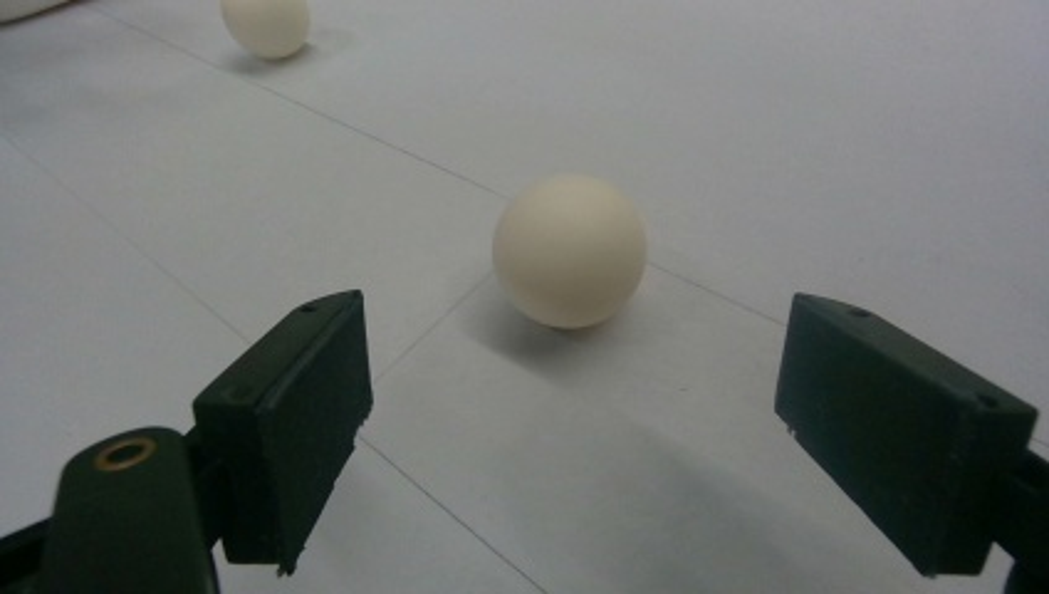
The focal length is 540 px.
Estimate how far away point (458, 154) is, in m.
0.21
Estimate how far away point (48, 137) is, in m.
0.24
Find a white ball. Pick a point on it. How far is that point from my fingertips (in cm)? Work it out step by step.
Where the fingertips would meet: pixel (565, 337), depth ≈ 11.2 cm
White ball: pixel (570, 248), depth ≈ 12.3 cm
Forward = object depth - fingertip depth = 12.3 - 11.2 = 1.1 cm
Right of the fingertips ≈ 0.2 cm
Down from the fingertips ≈ -2.0 cm
Straight-line distance = sqrt(forward^2 + right^2 + down^2) = sqrt(1.1^2 + 0.2^2 + (-2.0)^2) = 2.3 cm
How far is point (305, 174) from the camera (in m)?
0.21
